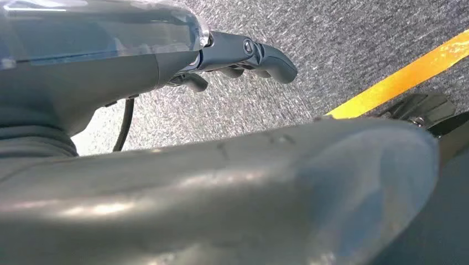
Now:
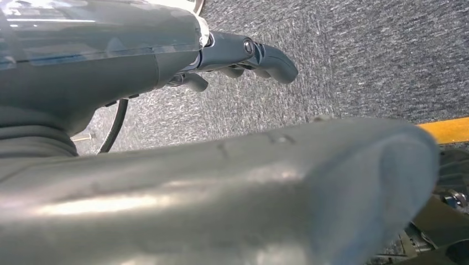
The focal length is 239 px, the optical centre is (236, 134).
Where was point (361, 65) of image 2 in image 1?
[309, 53]
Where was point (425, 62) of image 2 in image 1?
[357, 32]
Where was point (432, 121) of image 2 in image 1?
[383, 77]
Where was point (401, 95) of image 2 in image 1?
[350, 66]
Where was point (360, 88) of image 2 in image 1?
[315, 72]
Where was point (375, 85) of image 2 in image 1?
[326, 65]
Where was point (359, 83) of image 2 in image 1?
[313, 68]
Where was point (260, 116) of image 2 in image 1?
[244, 128]
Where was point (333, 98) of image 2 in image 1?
[297, 89]
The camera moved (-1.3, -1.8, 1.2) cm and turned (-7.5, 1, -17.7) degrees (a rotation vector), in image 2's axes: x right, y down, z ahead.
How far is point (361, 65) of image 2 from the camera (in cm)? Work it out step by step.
Same point in image 1: (309, 53)
Lens distortion: small
Without the rotation = (309, 53) rotated by (7.5, -1, 17.7) degrees = (335, 45)
Shift in x = 335 - 361 = -26 px
Pixels from centre = 335 - 236 = 99 px
Depth = (focal length × move right - pixels from centre × move ahead) / shift = (239 × (-1.3) - 99 × 1.2) / (-26) = (-310.7 - 118.8) / (-26) = -429.5 / (-26) = 16.5 cm
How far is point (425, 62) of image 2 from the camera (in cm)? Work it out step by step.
Same point in image 1: (357, 32)
Lens distortion: small
Without the rotation = (357, 32) rotated by (7.5, -1, 17.7) degrees = (390, 39)
Shift in x = 390 - 425 = -35 px
Pixels from centre = 390 - 236 = 154 px
Depth = (focal length × move right - pixels from centre × move ahead) / shift = (239 × (-1.3) - 154 × 1.2) / (-35) = (-310.7 - 184.8) / (-35) = -495.5 / (-35) = 14.2 cm
